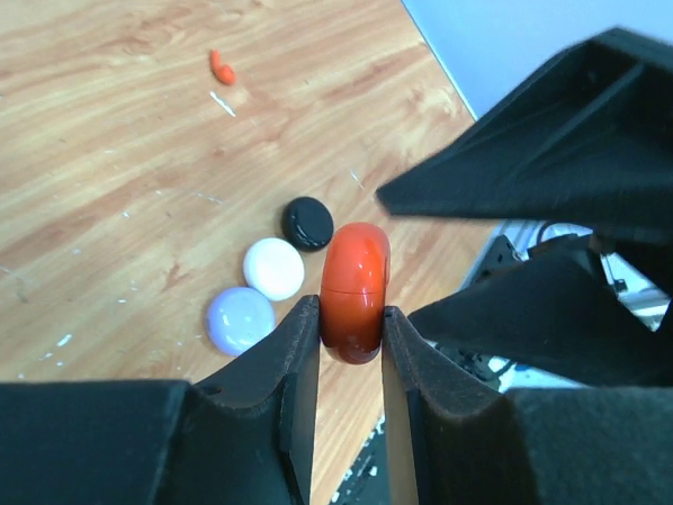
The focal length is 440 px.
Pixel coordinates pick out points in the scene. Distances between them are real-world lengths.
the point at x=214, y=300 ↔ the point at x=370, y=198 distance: 0.211 metres
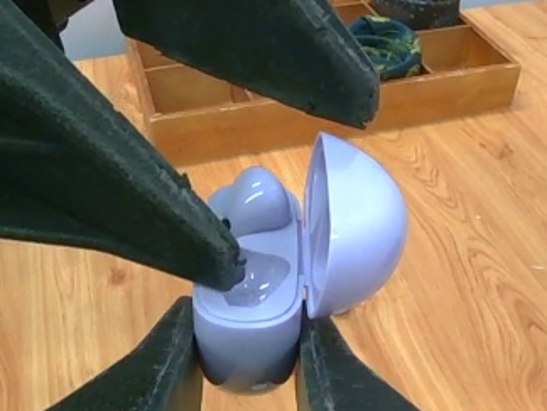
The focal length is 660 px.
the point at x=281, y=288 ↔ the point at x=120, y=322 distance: 0.338 metres
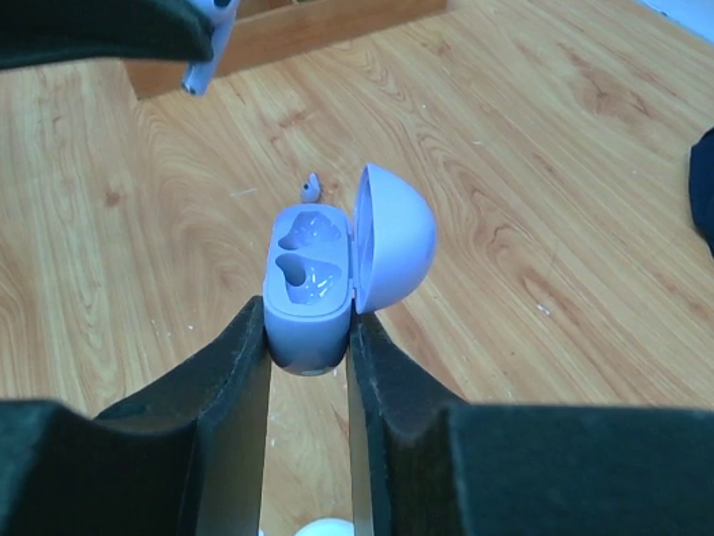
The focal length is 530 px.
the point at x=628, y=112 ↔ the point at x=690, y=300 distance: 0.199 metres
